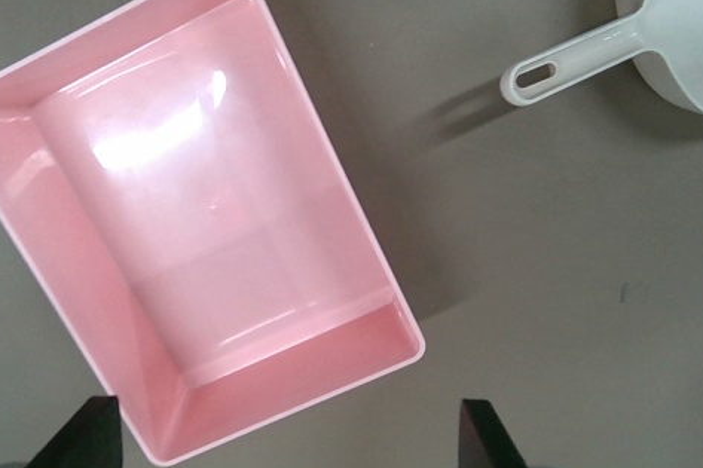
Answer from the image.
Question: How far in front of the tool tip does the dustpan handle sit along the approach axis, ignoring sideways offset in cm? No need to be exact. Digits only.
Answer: 27

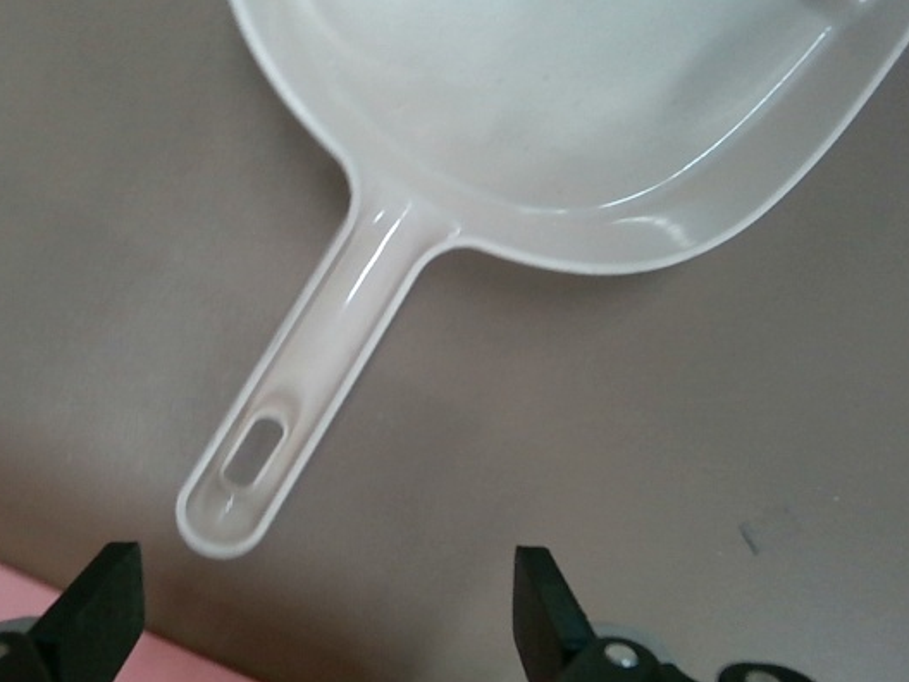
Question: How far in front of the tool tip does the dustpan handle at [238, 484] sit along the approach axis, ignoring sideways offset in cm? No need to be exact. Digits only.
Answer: 6

